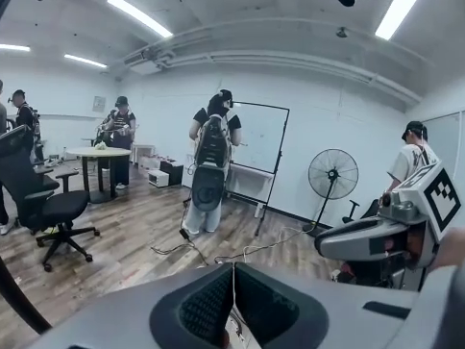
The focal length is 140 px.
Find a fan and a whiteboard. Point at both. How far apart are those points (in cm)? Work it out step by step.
Fan: pixel (333, 174), depth ~ 199.0 cm
Whiteboard: pixel (258, 137), depth ~ 189.0 cm
Gap across the image ~ 131.1 cm
Depth gap = 199.0 - 189.0 = 10.0 cm
Distance = sqrt(gap across the image**2 + depth gap**2) = sqrt(131.1**2 + 10.0**2) = 131.5 cm
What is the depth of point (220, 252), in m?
1.46
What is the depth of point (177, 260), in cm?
121.1
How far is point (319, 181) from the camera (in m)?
2.16
